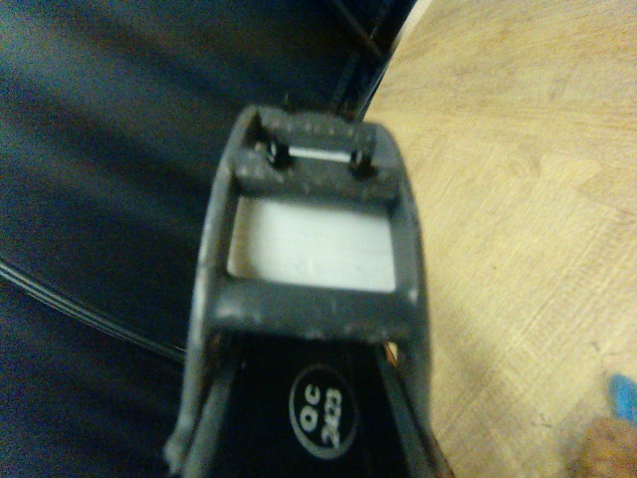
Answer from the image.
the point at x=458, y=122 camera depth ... 0.29 meters
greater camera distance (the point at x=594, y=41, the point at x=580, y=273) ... The point at x=594, y=41
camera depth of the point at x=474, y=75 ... 0.29 meters
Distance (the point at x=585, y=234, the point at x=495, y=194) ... 0.07 meters
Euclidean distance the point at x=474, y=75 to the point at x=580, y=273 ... 0.23 meters
